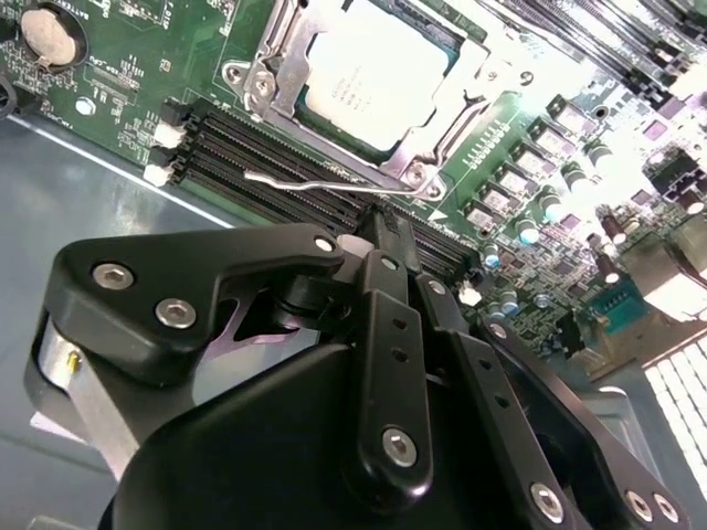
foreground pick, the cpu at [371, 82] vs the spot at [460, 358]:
the spot at [460, 358]
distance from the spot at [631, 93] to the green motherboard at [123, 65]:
7.7 inches
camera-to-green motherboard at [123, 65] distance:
6.8 inches
